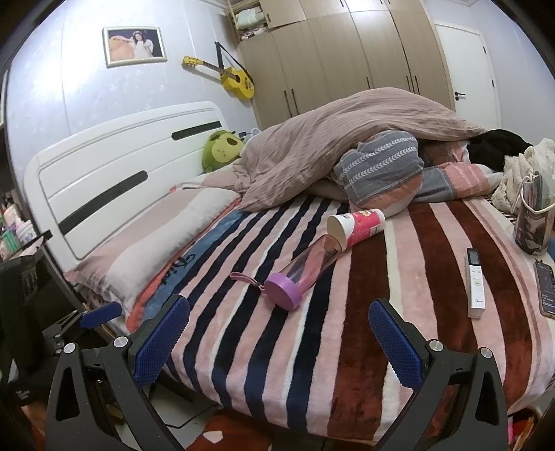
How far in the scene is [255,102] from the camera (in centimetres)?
202.0

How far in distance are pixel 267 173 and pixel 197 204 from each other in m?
0.29

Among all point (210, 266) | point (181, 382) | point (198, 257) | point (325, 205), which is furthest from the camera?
point (325, 205)

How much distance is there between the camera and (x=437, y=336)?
215 mm

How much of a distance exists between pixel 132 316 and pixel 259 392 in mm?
344

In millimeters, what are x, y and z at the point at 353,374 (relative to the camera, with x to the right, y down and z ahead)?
(104, 186, 232)

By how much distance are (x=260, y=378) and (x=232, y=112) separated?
6.813 feet

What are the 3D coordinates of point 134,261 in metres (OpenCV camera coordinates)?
(-0.366, 0.063, 0.459)

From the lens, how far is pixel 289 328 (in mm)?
328

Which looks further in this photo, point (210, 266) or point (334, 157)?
point (334, 157)

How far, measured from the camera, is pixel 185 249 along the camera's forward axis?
0.62 m

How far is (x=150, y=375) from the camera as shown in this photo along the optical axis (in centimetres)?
6.2

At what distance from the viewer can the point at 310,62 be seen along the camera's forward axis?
5.155ft

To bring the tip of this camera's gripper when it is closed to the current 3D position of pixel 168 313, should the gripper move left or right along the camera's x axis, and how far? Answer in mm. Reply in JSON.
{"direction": "left", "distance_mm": 53}

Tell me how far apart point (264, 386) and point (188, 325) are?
199 mm

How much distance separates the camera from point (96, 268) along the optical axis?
0.48 metres

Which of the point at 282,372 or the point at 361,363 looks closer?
the point at 361,363

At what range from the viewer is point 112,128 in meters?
0.70

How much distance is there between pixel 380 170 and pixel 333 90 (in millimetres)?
1768

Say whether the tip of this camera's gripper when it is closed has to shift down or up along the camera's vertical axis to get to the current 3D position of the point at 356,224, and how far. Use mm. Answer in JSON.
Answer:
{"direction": "up", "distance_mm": 61}

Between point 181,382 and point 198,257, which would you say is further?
point 198,257

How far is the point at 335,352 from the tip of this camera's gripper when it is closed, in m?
0.20

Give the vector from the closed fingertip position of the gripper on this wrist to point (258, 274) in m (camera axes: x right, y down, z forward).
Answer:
(-0.041, 0.045, 0.331)

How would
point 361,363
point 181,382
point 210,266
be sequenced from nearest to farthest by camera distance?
point 361,363, point 181,382, point 210,266

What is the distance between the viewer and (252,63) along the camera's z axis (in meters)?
1.74

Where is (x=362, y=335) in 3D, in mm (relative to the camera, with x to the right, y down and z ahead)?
(126, 144, 271)

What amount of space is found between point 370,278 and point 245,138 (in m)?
1.74
